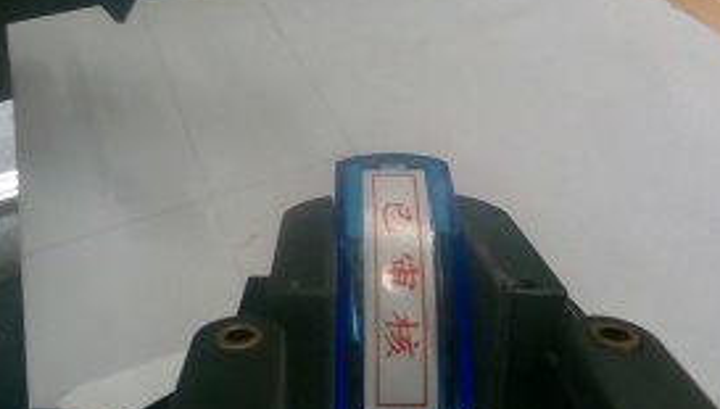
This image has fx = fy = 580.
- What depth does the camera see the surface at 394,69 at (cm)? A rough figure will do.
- 41 centimeters
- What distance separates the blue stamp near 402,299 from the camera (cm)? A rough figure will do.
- 9 centimeters
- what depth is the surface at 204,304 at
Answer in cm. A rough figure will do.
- 28 centimeters
